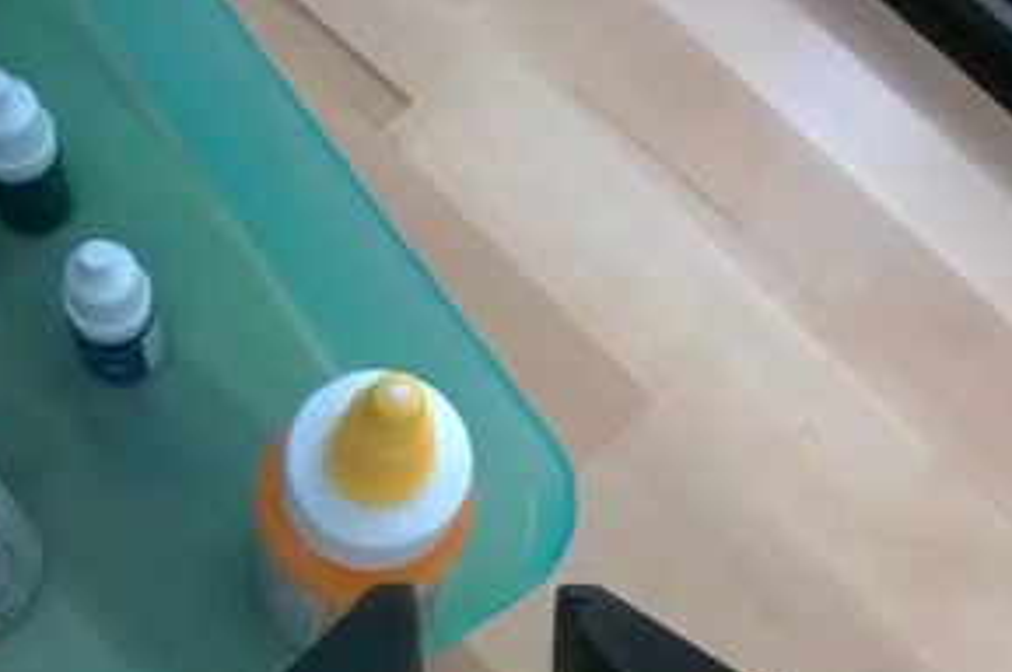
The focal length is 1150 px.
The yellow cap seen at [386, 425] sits 6 inches from the camera.
